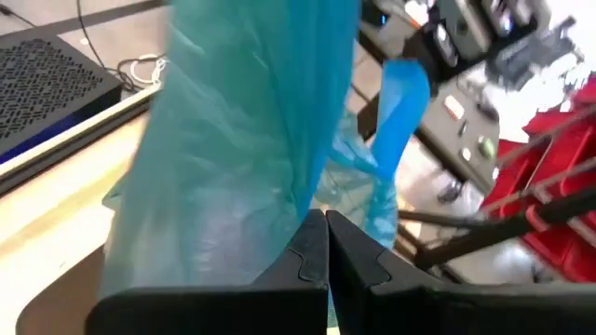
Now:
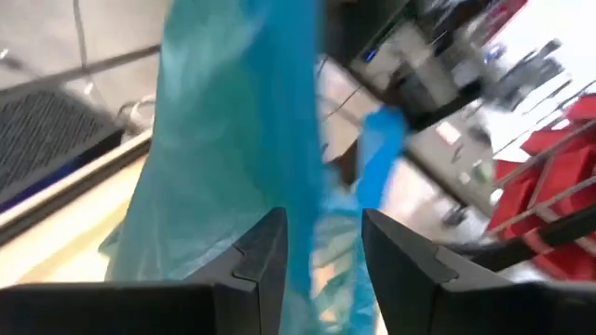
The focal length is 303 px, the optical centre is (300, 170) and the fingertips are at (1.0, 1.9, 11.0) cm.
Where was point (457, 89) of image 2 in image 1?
[493, 41]
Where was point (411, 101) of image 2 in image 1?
[433, 56]
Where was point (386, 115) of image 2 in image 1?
[408, 65]
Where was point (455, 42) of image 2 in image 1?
out of view
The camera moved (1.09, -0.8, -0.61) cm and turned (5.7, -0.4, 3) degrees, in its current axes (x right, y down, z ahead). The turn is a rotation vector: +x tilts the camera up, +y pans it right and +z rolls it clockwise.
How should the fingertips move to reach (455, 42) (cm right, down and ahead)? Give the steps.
Same point in image 1: out of view, so can't triangulate
Estimated depth ~ 14.9 cm
Right of the camera ~ 7.8 cm
Down from the camera ~ -6.4 cm
Offset = (right, down, depth) - fingertips = (7.8, -6.4, 14.9) - (1.0, 1.9, 11.0) = (6.8, -8.3, 3.9) cm
Between the fingers? no
